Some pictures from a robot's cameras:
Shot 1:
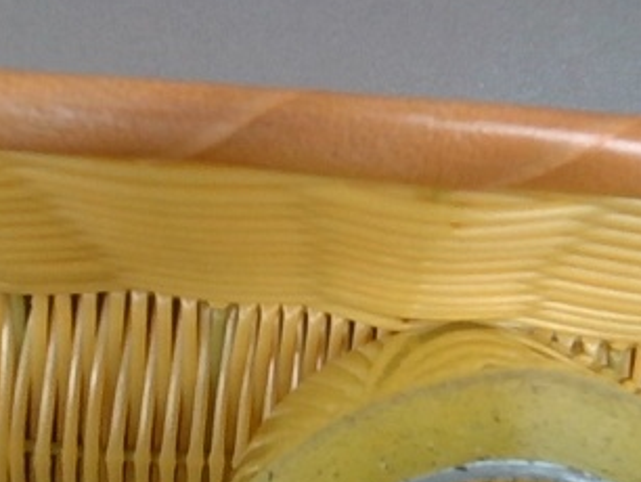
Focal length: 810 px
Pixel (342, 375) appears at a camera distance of 16.5 centimeters.
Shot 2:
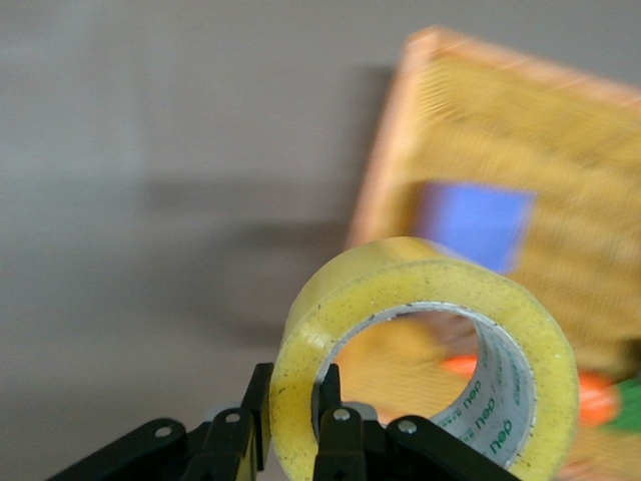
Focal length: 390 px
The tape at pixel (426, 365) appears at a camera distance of 35.1 centimeters.
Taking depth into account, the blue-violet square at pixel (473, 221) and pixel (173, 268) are 25.9 centimeters apart.
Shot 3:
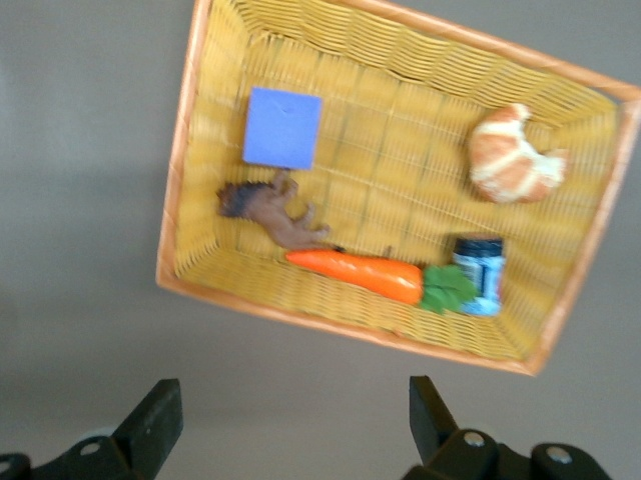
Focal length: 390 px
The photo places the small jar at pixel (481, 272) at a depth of 38.2 centimeters.
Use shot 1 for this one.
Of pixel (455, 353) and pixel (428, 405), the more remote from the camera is pixel (455, 353).
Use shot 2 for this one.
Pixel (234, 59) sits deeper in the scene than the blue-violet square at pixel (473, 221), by 5.0 centimeters.
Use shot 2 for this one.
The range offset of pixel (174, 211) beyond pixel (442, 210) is 6.6 centimeters.
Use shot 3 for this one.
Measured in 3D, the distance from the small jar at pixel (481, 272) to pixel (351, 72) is 23.4 centimeters.
